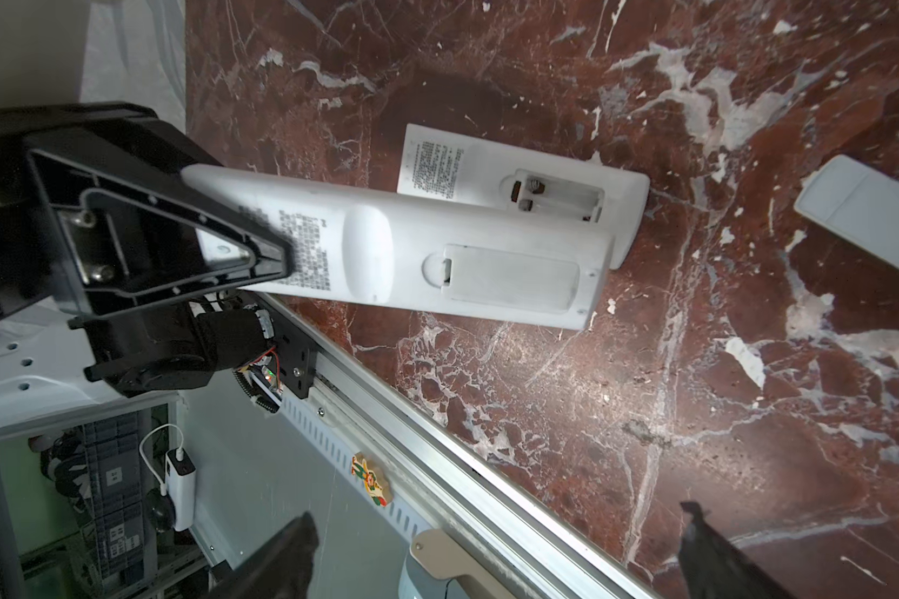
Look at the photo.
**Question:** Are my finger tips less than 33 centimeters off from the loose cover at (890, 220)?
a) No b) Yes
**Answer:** b

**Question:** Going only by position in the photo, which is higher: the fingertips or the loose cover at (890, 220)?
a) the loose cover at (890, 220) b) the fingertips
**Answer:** a

